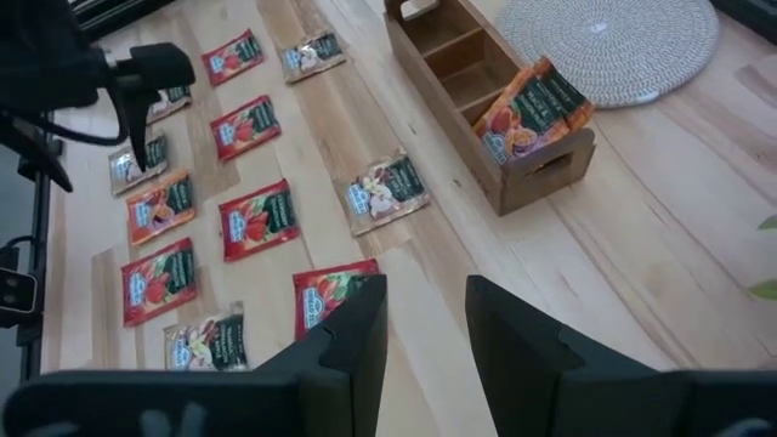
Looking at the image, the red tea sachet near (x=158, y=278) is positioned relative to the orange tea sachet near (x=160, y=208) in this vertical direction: down.
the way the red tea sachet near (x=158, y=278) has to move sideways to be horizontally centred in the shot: right.
